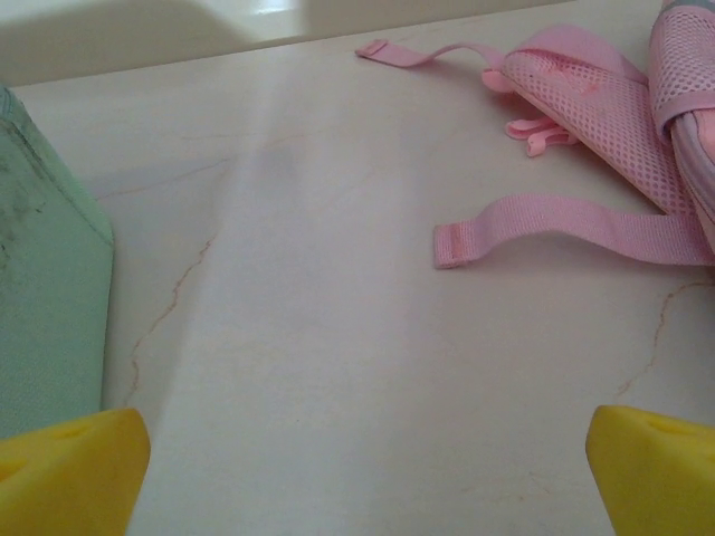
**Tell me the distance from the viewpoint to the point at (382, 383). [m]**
0.166

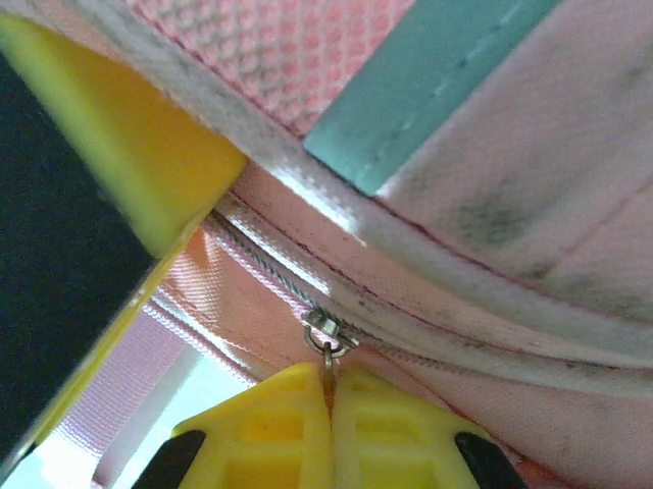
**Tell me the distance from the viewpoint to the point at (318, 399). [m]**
0.075

